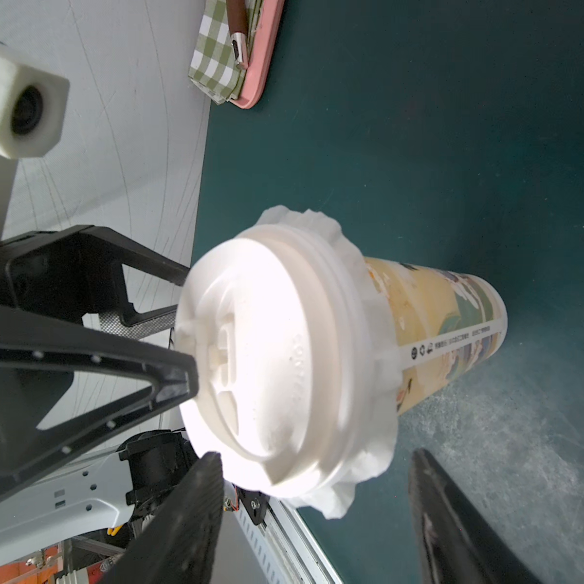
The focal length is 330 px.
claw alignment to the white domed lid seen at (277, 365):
left: 0.01 metres, up: 0.02 metres
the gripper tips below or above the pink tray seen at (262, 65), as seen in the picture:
below
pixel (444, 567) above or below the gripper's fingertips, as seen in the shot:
below
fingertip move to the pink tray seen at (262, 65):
left: 0.06 metres, up: 0.14 metres, forward: 0.42 metres
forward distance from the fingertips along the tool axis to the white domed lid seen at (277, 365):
0.02 metres
